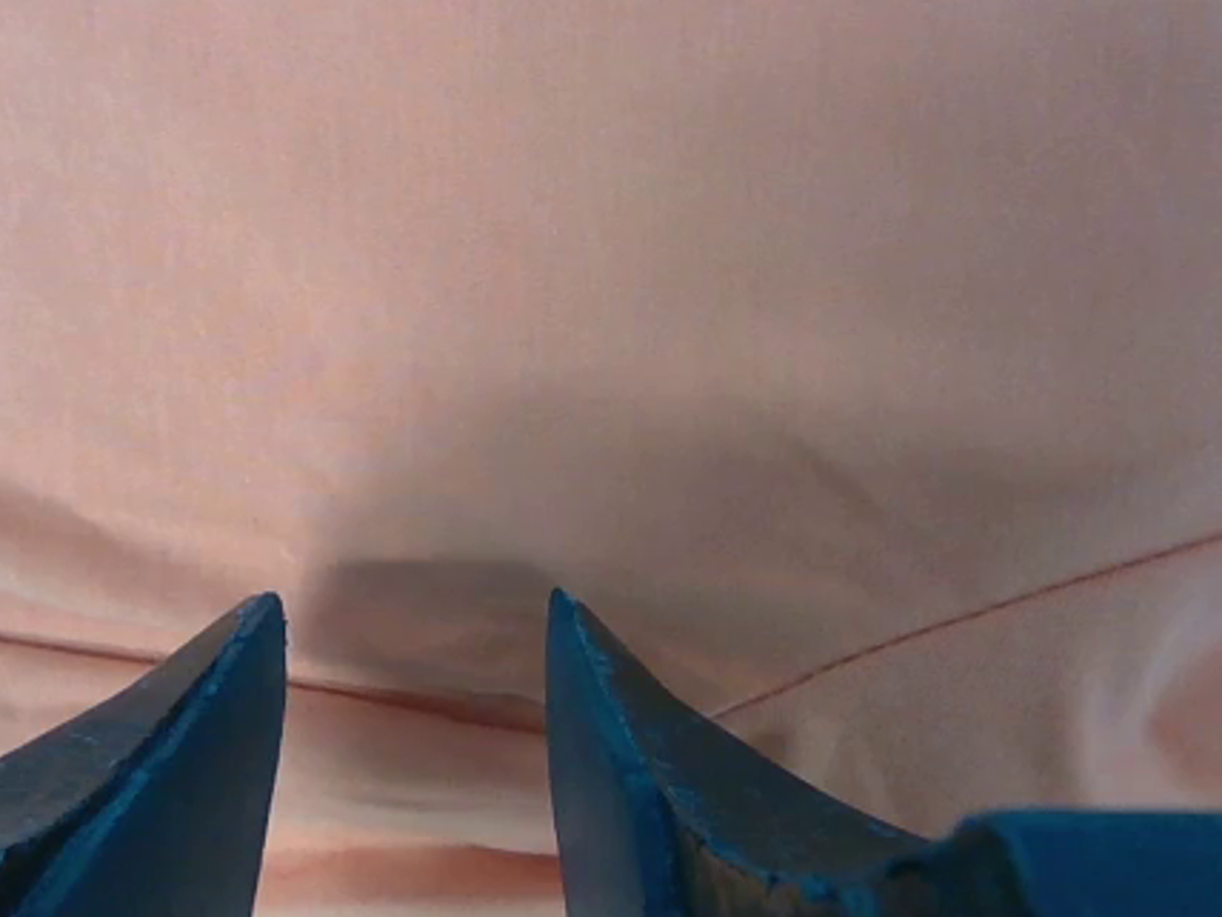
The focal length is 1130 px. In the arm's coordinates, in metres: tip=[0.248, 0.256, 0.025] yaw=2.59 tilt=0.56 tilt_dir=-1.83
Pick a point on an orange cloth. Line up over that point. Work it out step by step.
Orange cloth: pixel (429, 238)
Spot straight below the gripper: (432, 584)
Gap right in the picture: about -0.001 m
Gap up in the picture: about 0.049 m
Picture right, in the arm's axes = (cos(yaw), sin(yaw)) = (cos(2.59), sin(2.59)) = (-0.852, 0.524)
Picture up, in the arm's axes = (-sin(yaw), cos(yaw)) = (-0.524, -0.852)
Move = gap right * picture right + gap up * picture up = -0.001 * (-0.852, 0.524) + 0.049 * (-0.524, -0.852) = (-0.025, -0.042) m
Goal = tip + move = (0.248, 0.256) + (-0.025, -0.042) = (0.223, 0.214) m
Length of the move = sqrt((-0.025)^2 + (-0.042)^2) = 0.049 m
Lined up before moving (within 0.02 m)? 0.049 >= 0.02, so no
